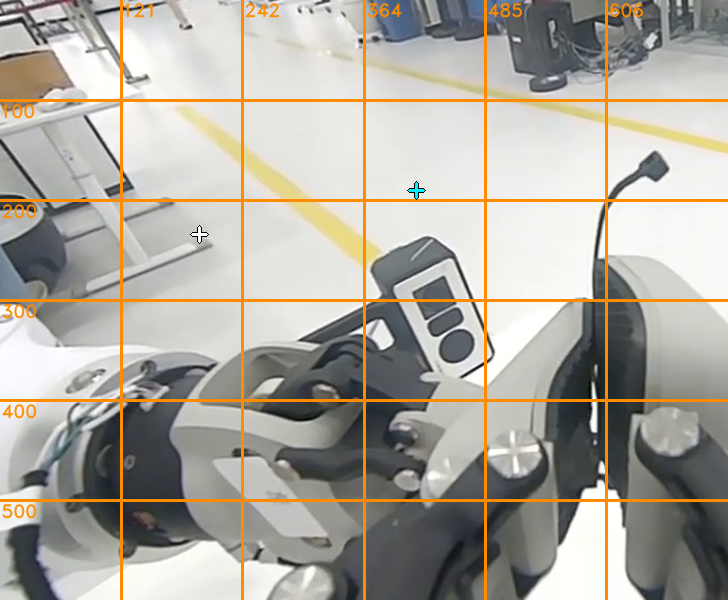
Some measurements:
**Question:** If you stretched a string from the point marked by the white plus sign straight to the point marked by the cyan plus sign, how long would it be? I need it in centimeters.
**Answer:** about 99 centimeters

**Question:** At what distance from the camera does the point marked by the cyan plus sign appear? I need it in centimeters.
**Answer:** about 276 centimeters

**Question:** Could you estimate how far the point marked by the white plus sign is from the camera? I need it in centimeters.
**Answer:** about 306 centimeters

